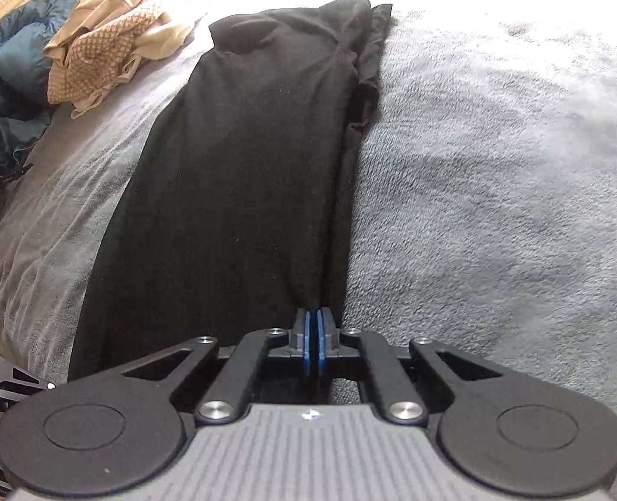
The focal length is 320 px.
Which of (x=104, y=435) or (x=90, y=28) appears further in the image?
(x=90, y=28)

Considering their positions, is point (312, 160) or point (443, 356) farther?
point (312, 160)

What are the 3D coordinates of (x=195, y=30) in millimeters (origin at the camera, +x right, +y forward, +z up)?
(-215, 479, 412)

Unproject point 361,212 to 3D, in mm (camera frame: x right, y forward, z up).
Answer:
(32, 196, 23)

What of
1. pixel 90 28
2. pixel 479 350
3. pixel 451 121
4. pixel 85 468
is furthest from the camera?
pixel 90 28

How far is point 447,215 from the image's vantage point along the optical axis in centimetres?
17.7

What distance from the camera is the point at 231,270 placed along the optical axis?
0.205m

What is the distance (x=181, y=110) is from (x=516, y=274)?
0.342 metres

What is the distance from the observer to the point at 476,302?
0.493 ft

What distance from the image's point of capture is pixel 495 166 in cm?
18.0

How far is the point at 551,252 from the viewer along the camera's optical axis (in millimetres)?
146

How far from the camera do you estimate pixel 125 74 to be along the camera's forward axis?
1.538 ft

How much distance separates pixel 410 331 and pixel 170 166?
23.5cm

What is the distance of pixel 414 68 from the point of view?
0.243 metres

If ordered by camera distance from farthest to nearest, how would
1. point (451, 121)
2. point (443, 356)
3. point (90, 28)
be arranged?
point (90, 28) > point (451, 121) > point (443, 356)

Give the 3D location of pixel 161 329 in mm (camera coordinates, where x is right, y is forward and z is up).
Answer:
(-101, 203, -55)

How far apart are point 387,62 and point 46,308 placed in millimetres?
438

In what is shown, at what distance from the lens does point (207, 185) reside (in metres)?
0.238

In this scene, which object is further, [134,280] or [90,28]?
[90,28]

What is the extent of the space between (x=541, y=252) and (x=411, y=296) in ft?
0.266

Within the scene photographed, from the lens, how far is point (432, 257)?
0.169 meters

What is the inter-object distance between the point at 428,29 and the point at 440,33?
0.016 meters

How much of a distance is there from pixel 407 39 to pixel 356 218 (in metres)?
0.220
